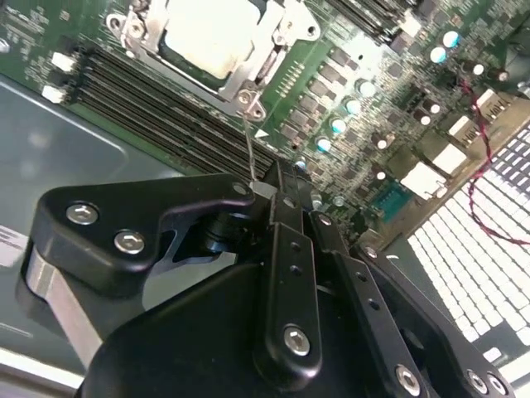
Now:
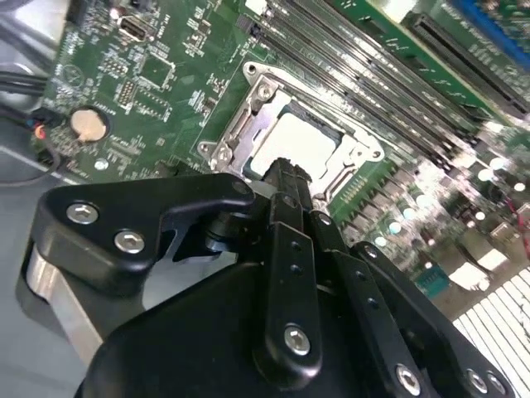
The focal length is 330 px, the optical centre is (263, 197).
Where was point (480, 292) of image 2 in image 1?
[437, 199]
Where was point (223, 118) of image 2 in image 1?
out of view
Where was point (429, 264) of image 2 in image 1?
[382, 175]
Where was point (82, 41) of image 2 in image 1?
out of view
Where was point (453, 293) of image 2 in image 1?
[410, 209]
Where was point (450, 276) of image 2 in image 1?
[403, 181]
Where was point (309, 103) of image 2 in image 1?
out of view
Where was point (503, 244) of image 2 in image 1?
[463, 143]
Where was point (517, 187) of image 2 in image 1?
[476, 70]
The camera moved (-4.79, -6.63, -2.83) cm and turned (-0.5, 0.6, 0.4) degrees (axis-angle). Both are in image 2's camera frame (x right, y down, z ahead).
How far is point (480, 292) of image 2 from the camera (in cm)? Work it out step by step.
In image 1: (437, 199)
Lens distortion: small
Corrected for the turn = (437, 199) rotated by (0.5, -0.6, -0.4) degrees = (433, 195)
Parallax in y = 195 - 292 = -97 px
Pixels from centre = 195 - 197 = -2 px
Depth = (focal length * move down - pixels from centre * move ahead) / parallax = (330 * (-6.63) - (-2) * (-2.83)) / (-97) = (-2187.9 - 5.66) / (-97) = -2193.56 / (-97) = 22.6 cm
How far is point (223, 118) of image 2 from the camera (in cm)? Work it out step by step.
In image 1: out of view, so can't triangulate
Depth by eye ≈ 19.9 cm
